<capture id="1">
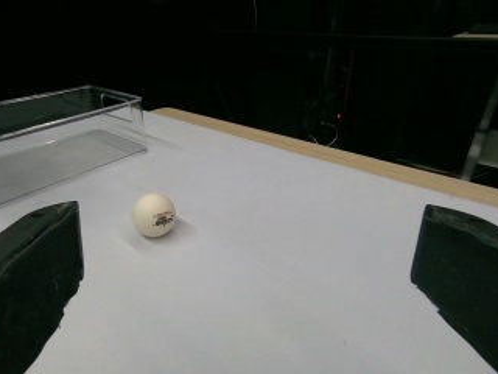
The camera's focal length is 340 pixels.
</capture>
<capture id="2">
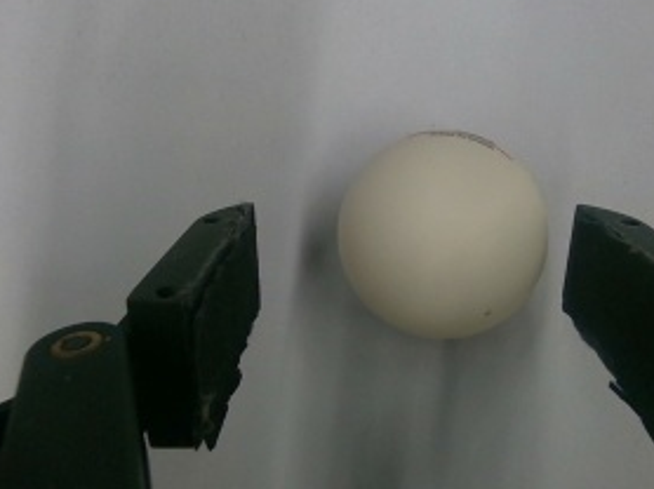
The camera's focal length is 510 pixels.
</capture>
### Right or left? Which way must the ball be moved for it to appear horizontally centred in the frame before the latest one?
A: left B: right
B

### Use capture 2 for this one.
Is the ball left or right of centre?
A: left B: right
B

